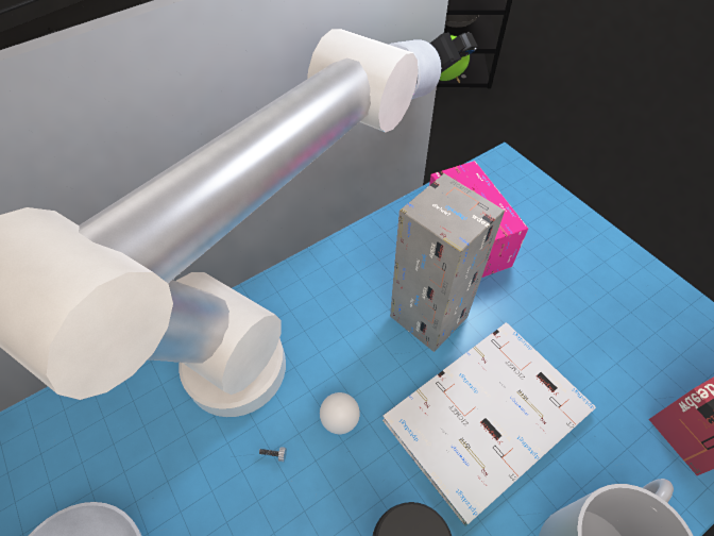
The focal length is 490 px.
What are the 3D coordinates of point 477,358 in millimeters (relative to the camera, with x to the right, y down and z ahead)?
(137, 104, 567)

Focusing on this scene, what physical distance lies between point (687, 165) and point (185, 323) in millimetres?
1800

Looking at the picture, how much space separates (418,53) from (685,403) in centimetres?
47.9

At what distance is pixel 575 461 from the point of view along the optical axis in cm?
51.7

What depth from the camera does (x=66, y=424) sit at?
54.2 cm

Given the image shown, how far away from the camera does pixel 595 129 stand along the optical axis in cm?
176.0

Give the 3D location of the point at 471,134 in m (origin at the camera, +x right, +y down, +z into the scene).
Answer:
(0.403, -0.472, 1.753)

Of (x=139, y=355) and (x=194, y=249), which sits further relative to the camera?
(x=194, y=249)

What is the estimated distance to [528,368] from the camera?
56.0cm

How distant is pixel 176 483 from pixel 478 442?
31.6 centimetres

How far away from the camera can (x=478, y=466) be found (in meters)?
0.500

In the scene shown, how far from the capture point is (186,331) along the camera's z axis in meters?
0.393

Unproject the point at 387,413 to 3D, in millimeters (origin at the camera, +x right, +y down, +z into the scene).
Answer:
(32, 156, 532)

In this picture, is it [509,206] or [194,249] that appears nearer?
[194,249]

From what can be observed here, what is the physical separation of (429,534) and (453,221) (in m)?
0.257

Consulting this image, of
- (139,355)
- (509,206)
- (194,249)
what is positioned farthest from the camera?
(509,206)

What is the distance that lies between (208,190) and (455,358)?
0.355 m

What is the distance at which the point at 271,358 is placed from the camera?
0.548m

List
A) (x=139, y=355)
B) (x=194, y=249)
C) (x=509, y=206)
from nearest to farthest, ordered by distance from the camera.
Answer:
(x=139, y=355)
(x=194, y=249)
(x=509, y=206)

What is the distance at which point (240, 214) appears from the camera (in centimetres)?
39.8

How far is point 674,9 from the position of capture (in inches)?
87.00

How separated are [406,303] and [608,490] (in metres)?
0.257
